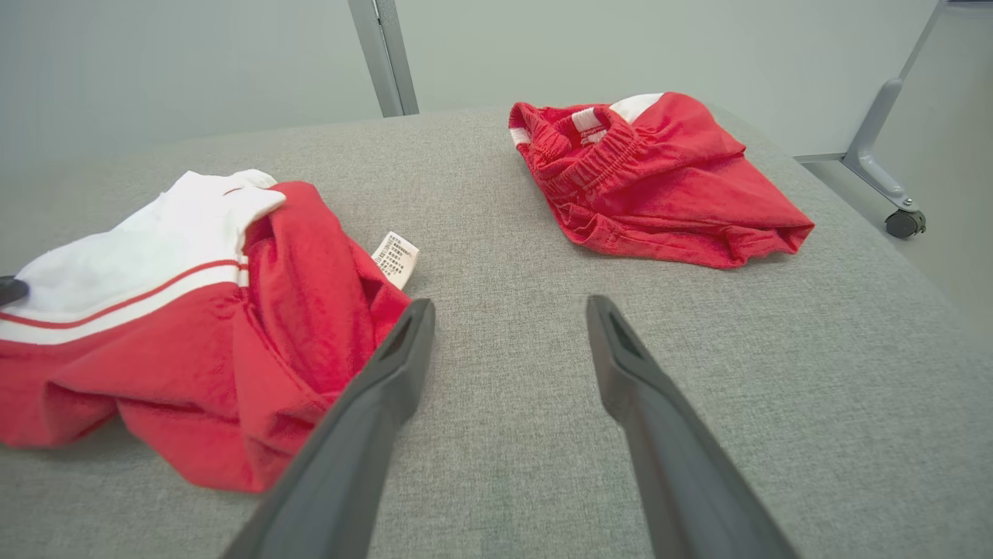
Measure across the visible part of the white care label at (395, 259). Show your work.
True span: about 2.3 cm
Edge pixels: (379, 247), (412, 271)
Apparent span = sqrt((412 - 379)^2 + (271 - 247)^2) = 41 px
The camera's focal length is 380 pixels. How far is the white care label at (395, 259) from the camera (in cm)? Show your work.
Distance = focal length * true span / apparent span = 380 * 2.3 / 41 = 21.3 cm
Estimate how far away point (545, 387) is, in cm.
17.6
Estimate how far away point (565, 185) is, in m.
0.222
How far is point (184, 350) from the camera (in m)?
0.144
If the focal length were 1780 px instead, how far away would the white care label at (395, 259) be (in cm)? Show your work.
Distance = focal length * true span / apparent span = 1780 * 2.3 / 41 = 99.9 cm
